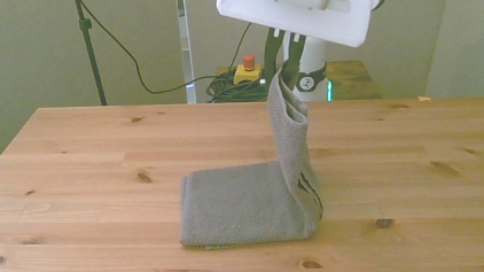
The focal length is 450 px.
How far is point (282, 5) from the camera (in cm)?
58.0
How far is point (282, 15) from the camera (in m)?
0.584
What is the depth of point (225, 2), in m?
0.594
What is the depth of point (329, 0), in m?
0.568
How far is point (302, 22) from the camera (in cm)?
58.2
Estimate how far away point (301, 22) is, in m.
0.583
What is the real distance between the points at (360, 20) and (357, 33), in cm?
1.7
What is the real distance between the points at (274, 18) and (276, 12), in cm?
0.9
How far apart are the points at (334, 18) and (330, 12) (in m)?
0.010
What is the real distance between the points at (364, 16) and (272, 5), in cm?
11.6
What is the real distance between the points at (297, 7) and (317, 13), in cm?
2.6
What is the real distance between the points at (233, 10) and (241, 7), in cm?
1.2
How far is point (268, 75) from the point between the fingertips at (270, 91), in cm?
2.8
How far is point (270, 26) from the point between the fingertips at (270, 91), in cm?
9.2
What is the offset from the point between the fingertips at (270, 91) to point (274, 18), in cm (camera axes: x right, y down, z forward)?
0.2, -8.8, -5.6
